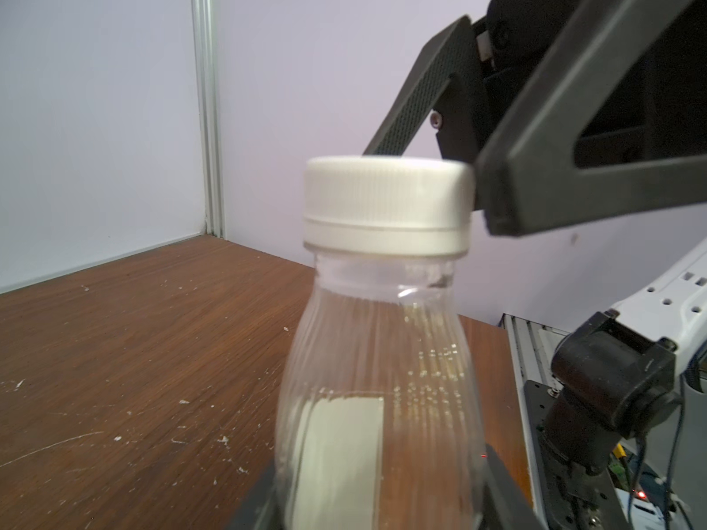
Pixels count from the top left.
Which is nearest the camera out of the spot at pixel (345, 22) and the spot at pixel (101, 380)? The spot at pixel (101, 380)
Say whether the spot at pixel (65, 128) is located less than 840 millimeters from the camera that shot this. Yes
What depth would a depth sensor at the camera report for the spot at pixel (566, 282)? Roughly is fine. 532 millimeters
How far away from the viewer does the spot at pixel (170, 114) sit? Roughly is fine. 634 millimeters
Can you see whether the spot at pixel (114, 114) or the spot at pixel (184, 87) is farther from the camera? The spot at pixel (184, 87)
